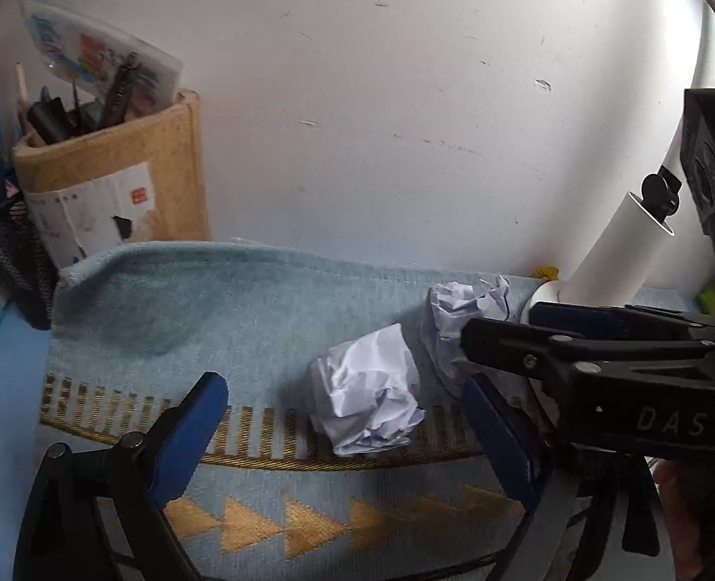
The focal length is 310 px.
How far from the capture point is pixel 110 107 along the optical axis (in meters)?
0.07

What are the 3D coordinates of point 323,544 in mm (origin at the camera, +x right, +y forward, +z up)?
(-12, 94, -103)

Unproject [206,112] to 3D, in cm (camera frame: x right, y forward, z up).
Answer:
(-7.8, 12.9, 9.4)

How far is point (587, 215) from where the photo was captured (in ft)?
0.65

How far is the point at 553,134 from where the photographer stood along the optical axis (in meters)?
0.15

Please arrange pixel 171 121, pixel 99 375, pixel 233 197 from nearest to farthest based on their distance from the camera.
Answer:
pixel 171 121 < pixel 99 375 < pixel 233 197

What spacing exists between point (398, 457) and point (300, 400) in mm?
54

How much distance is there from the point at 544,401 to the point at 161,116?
0.23 m

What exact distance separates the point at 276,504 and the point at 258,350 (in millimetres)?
79

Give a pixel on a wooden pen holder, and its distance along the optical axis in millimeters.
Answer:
(145, 180), 87 millimeters

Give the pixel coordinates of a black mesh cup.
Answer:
[14, 256]

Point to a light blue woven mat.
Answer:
[245,306]

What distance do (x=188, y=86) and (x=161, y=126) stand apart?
61mm

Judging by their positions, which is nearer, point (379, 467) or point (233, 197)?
point (379, 467)

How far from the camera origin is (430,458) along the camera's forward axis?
12.8 cm

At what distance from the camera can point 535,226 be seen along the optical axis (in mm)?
204

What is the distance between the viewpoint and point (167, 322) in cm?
12.7

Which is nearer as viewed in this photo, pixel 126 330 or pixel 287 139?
pixel 126 330

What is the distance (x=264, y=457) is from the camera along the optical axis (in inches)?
4.60

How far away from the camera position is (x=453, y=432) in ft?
0.46
